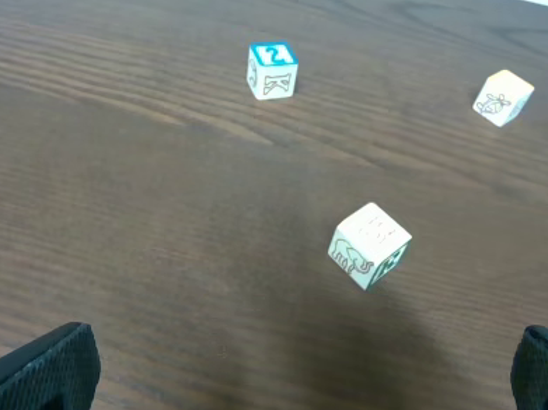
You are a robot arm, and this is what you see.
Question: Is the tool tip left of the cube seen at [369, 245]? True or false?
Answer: true

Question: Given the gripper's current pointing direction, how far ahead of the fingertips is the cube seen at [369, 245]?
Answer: 5.0 inches in the pointing direction.

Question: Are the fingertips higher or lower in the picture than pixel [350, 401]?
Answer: In the picture, the fingertips appear higher than pixel [350, 401].

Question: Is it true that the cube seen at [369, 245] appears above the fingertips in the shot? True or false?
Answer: True.

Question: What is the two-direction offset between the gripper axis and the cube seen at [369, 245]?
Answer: Shift 1.4 inches to the right and 2.3 inches down.

